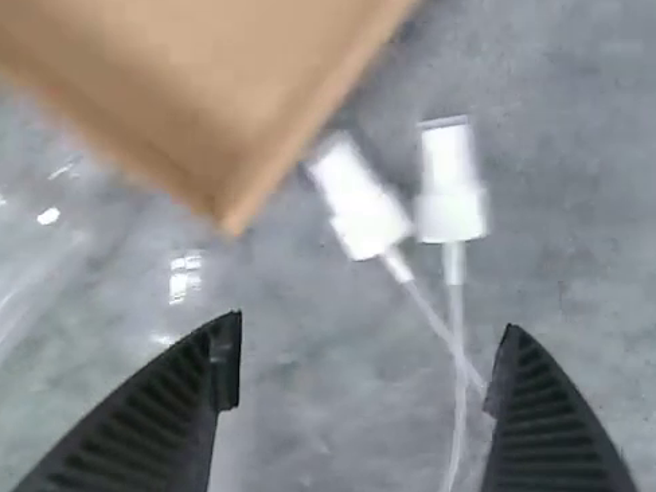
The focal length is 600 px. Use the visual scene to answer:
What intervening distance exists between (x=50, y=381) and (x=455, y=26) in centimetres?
18.3

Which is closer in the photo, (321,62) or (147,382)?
(147,382)

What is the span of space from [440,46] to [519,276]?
8.8 centimetres

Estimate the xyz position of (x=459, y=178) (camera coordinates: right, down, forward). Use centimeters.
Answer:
(4.6, -2.4, 21.3)

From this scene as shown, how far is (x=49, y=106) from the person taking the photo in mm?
187

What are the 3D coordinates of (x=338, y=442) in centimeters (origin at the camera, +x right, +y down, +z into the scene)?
(0.4, 7.4, 23.1)

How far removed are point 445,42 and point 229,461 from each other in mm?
168

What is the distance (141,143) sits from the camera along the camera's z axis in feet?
0.67

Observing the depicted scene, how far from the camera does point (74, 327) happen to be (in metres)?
0.20

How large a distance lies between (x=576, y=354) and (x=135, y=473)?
0.20 m

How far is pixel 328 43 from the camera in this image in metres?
0.21

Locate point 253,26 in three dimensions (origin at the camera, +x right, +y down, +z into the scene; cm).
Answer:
(-2.5, -7.5, 20.4)

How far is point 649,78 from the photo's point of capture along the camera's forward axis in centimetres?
21.7

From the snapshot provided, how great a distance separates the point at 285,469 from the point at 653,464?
15.4 centimetres

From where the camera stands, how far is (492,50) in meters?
0.21

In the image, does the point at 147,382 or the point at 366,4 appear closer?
the point at 147,382

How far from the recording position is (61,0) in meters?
0.19

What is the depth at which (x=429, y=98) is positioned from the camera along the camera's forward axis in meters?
0.21

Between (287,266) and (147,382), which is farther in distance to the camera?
(287,266)

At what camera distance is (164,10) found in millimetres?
199

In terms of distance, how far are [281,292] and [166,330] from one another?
0.138 feet
